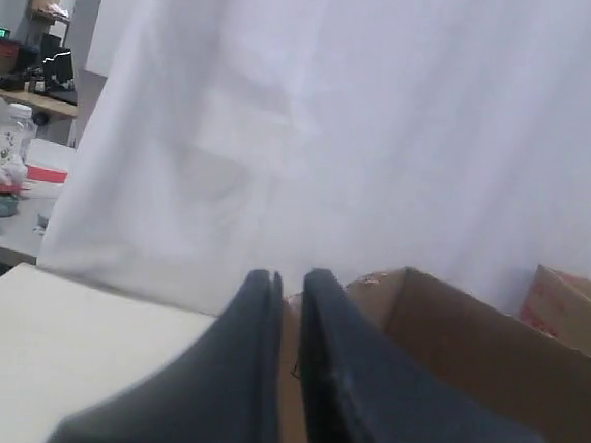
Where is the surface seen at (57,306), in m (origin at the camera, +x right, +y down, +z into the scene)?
(-0.284, 0.101, 0.619)

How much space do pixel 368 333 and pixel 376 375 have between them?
0.050ft

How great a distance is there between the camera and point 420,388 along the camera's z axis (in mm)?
70

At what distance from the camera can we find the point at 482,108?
66.1 centimetres

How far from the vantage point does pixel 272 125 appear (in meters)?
0.64

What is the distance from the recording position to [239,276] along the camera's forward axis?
2.303ft

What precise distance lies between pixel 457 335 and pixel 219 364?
43.6 cm

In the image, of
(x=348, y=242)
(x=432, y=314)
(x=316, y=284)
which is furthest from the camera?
(x=348, y=242)

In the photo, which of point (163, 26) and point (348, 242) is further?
point (348, 242)

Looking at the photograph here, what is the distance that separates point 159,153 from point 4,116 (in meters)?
0.64

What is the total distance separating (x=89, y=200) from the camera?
0.65m

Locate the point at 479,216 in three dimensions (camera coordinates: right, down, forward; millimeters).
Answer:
(254, -7, 706)

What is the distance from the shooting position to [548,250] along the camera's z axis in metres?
0.73

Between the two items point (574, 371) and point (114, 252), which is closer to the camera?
point (574, 371)

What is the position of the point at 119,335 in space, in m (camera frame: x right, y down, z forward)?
(-0.203, 0.132, 0.602)

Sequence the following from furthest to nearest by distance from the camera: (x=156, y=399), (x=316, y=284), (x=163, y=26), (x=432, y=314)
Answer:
1. (x=163, y=26)
2. (x=432, y=314)
3. (x=316, y=284)
4. (x=156, y=399)

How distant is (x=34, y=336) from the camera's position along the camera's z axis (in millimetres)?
553

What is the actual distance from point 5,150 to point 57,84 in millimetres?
2657

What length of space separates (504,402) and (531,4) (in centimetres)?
47.4

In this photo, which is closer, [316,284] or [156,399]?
[156,399]

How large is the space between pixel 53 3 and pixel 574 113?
4.33 m

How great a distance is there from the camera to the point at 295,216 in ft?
2.24

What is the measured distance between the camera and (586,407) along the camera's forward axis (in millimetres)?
415
